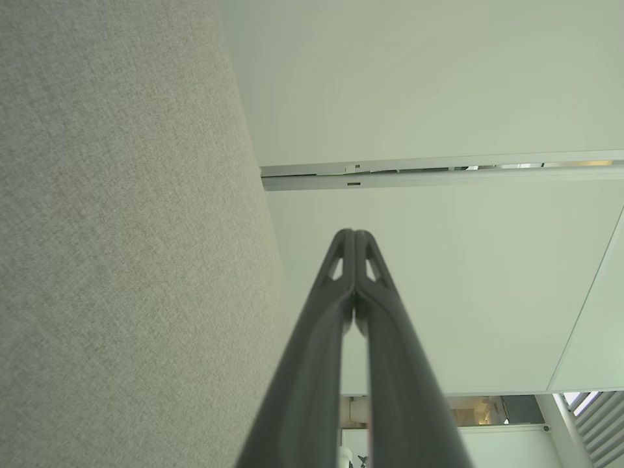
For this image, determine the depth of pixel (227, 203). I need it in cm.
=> 33.8
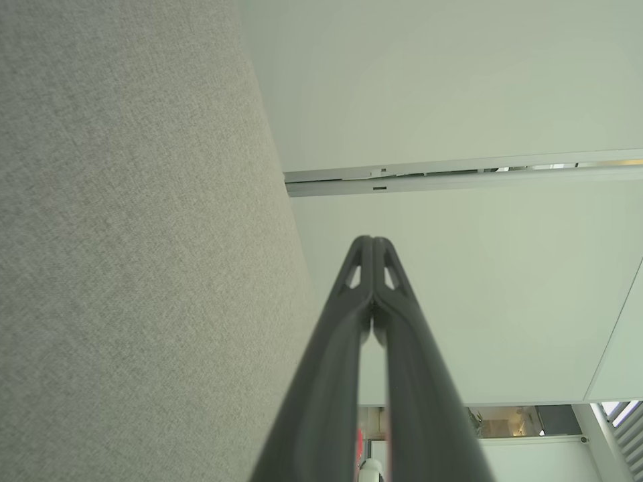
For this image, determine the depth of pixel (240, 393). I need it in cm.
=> 30.6
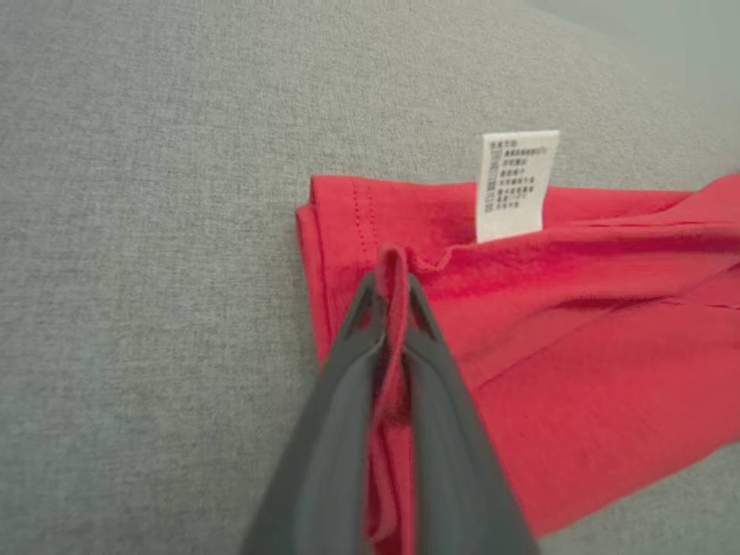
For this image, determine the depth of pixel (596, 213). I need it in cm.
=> 17.0
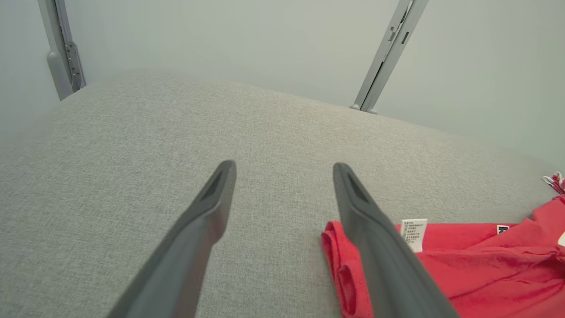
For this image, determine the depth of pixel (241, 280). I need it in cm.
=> 19.5
